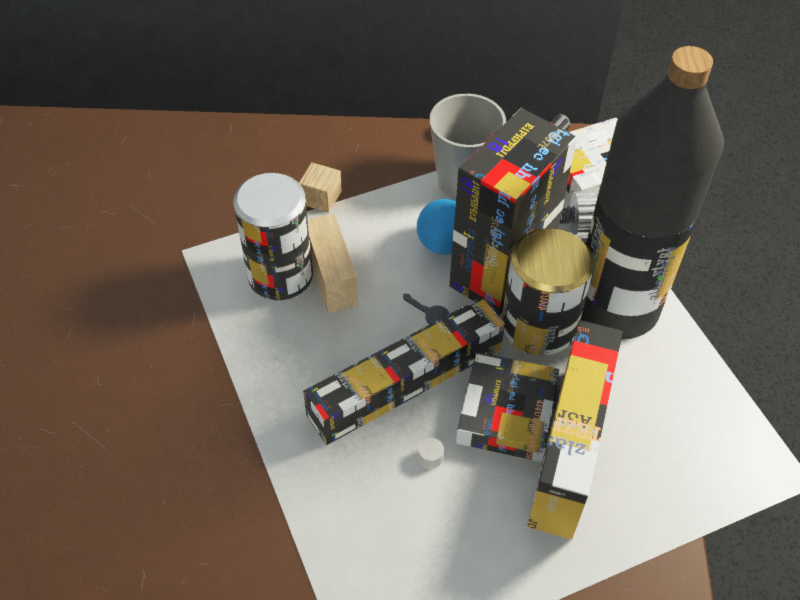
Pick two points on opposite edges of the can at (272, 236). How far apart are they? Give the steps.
True size ~ 6.4 cm
Edges: (241, 242), (308, 231)
Size in pixels = sqrt((308 - 241)**2 + (242 - 231)**2) = 68 px
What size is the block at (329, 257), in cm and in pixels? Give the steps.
True size ~ 9.6 cm
Edges: (317, 217), (346, 308)
Size in pixels = sqrt((346 - 317)**2 + (308 - 217)**2) = 96 px
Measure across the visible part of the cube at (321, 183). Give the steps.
True size ~ 4.4 cm
Edges: (314, 207), (326, 167)
Size in pixels = sqrt((326 - 314)**2 + (207 - 167)**2) = 42 px
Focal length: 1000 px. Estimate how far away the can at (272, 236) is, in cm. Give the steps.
Depth = focal length * true size / size in pixels = 1000 * 6.4 / 68 = 94.1 cm
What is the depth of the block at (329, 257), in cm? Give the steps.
Depth = focal length * true size / size in pixels = 1000 * 9.6 / 96 = 100.0 cm
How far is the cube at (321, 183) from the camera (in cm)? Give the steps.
Depth = focal length * true size / size in pixels = 1000 * 4.4 / 42 = 104.8 cm
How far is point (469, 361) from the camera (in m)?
0.943
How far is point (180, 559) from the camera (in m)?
0.839
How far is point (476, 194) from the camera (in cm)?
87.9
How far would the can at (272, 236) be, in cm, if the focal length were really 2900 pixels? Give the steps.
Depth = focal length * true size / size in pixels = 2900 * 6.4 / 68 = 272.9 cm
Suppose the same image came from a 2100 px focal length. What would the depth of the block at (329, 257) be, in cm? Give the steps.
Depth = focal length * true size / size in pixels = 2100 * 9.6 / 96 = 210.0 cm
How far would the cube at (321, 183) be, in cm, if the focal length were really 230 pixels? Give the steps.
Depth = focal length * true size / size in pixels = 230 * 4.4 / 42 = 24.1 cm
